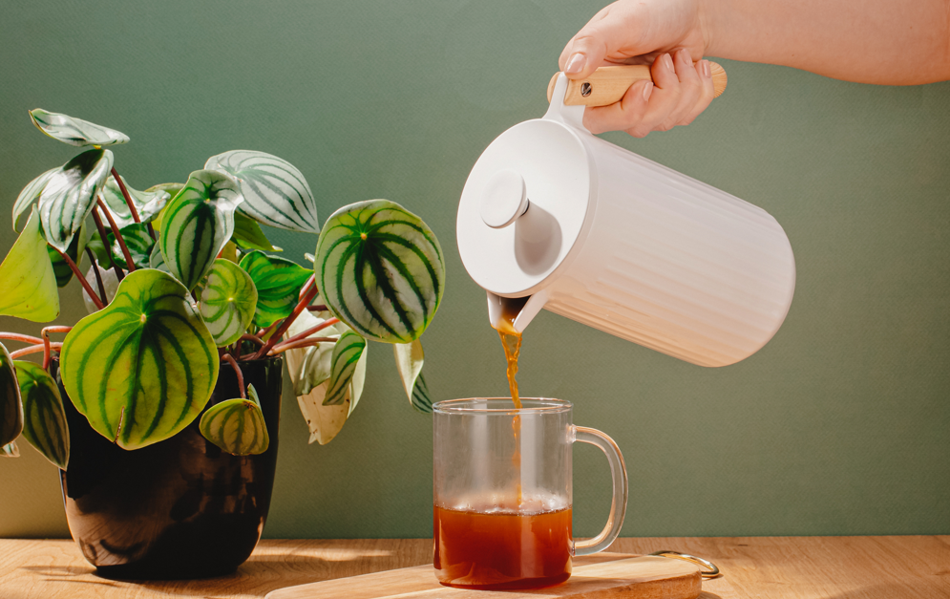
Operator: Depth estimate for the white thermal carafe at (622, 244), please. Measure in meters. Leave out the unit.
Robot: 0.561
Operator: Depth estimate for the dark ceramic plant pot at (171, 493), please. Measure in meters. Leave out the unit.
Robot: 0.637
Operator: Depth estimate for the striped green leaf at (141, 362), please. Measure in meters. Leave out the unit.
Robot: 0.529
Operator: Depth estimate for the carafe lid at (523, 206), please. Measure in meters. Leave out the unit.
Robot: 0.549
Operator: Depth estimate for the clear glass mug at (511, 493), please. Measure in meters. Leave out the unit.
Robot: 0.614
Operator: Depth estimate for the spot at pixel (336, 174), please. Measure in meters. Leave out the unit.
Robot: 0.810
